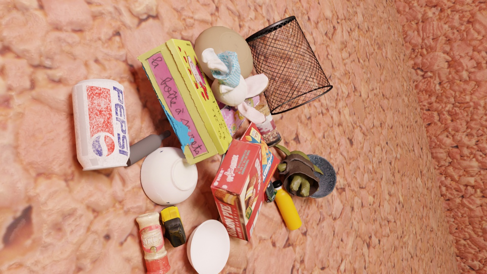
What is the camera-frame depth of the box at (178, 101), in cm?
66.6
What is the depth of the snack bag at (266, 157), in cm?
85.5
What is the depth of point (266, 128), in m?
0.890
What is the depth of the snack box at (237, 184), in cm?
72.3
